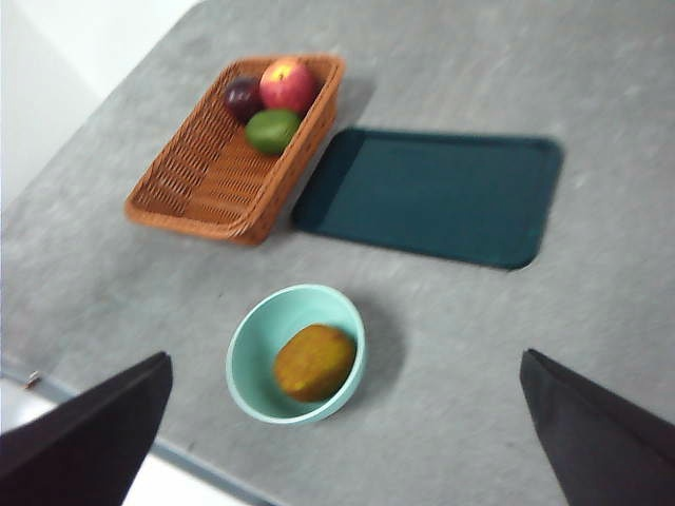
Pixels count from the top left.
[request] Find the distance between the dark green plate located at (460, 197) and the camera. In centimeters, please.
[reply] 48.7cm
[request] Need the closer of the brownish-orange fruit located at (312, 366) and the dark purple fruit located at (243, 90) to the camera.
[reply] The brownish-orange fruit
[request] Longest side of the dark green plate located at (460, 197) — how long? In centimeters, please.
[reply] 26.7cm
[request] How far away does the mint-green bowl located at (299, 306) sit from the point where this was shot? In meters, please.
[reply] 0.434m
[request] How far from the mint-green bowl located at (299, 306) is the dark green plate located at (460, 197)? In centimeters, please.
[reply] 19.9cm
